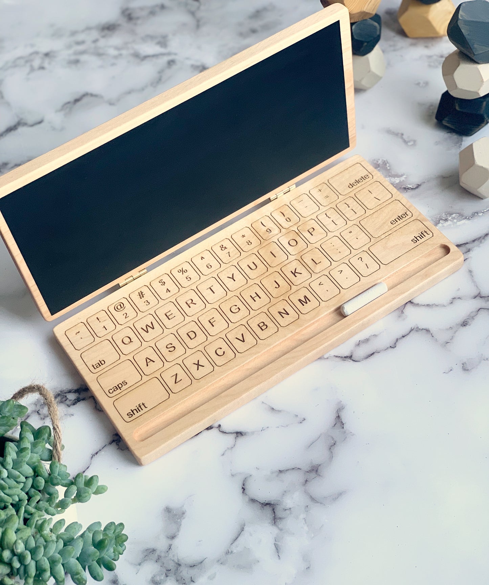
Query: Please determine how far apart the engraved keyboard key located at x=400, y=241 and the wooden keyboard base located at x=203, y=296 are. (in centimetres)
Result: 14.6
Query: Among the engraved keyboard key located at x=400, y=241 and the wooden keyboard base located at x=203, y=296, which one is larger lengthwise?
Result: wooden keyboard base
